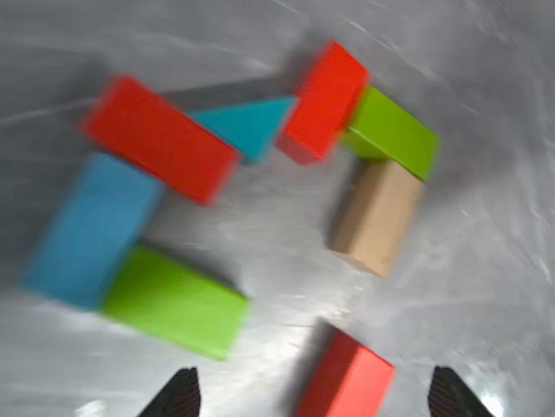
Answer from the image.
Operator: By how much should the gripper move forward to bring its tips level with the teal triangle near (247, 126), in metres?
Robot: 0.107
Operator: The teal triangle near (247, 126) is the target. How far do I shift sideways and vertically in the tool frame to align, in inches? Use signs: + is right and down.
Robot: -1.6, -1.2
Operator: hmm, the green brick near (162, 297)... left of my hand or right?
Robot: left
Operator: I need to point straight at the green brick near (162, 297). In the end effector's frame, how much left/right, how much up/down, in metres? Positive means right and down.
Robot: -0.073, 0.026
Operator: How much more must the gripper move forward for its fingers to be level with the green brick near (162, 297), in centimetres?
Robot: 5.7
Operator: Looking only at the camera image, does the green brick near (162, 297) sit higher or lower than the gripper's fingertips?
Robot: higher
